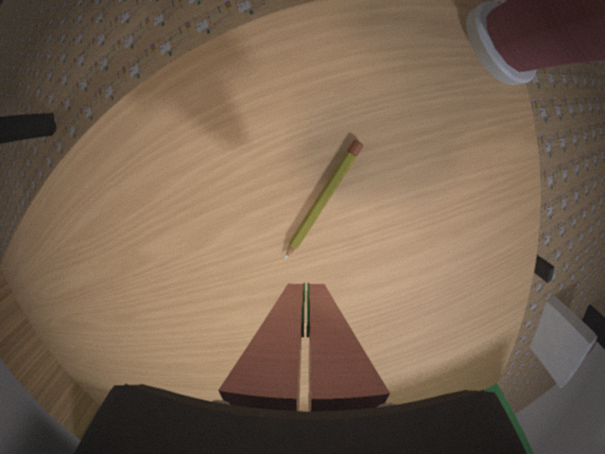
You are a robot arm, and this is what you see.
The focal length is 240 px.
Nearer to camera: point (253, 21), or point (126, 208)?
Point (253, 21)

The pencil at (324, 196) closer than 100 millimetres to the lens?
No

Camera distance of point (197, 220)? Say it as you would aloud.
Two hundred four millimetres

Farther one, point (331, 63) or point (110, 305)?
Point (110, 305)

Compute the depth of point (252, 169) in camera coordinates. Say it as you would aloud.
One hundred eighty-seven millimetres

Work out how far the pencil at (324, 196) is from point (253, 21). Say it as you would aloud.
One hundred sixty-four millimetres

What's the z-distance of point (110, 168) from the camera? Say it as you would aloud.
One hundred eighty-nine millimetres

